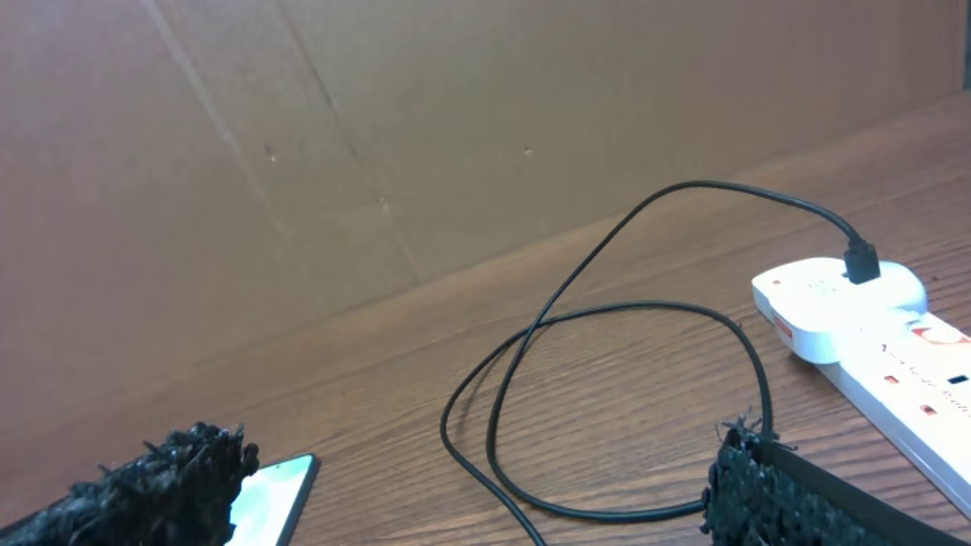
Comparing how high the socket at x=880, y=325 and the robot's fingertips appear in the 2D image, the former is higher.
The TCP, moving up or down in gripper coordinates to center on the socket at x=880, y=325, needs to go 63 millimetres down.
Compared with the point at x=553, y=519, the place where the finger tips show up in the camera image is higher.
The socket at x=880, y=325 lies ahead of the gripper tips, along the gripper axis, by 154 millimetres.
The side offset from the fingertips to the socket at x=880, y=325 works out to 212 millimetres to the right.
